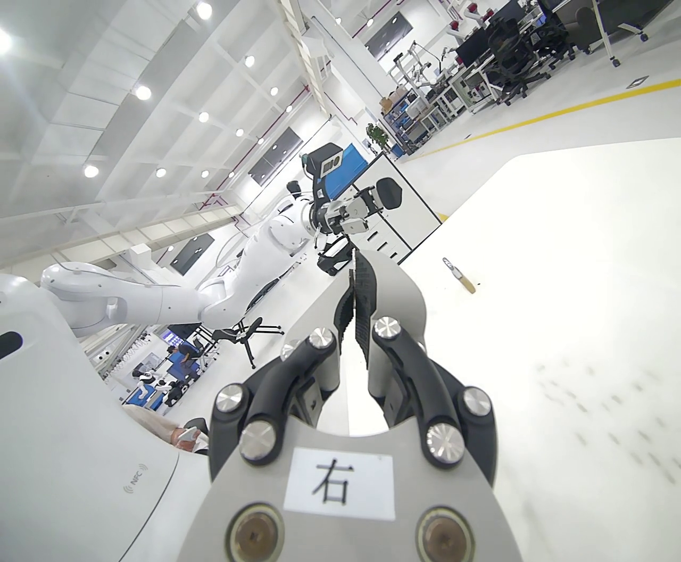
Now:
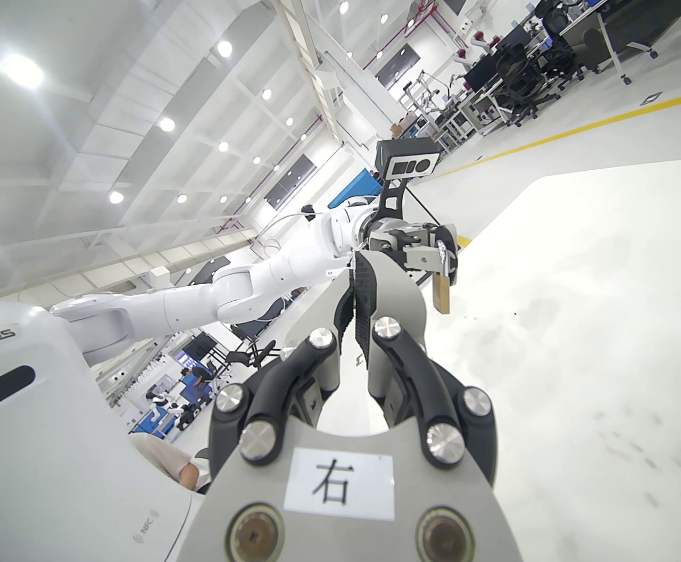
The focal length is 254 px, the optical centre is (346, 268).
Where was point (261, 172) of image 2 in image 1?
[244, 145]
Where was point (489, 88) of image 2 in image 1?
[480, 63]
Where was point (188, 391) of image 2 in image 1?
[175, 368]
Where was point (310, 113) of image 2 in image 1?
[296, 82]
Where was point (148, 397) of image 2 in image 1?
[134, 375]
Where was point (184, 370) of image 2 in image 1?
[170, 348]
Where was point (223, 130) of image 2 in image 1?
[203, 99]
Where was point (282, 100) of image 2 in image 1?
[266, 68]
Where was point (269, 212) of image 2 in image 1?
[254, 188]
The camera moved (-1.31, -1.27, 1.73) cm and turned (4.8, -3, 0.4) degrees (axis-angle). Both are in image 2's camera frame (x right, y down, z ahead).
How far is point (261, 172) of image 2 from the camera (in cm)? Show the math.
Match in image 1: (244, 145)
Lens distortion: small
Corrected for the turn = (244, 145) rotated by (-4.8, 3, -0.4) degrees = (262, 173)
Disparity in x = 262 - 261 = 1 px, too small to triangulate
Depth by eye ≈ 673.0 cm
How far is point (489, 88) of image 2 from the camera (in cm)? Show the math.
Match in image 1: (480, 63)
Lens distortion: too large to triangulate
Depth by eye ≈ 432.7 cm
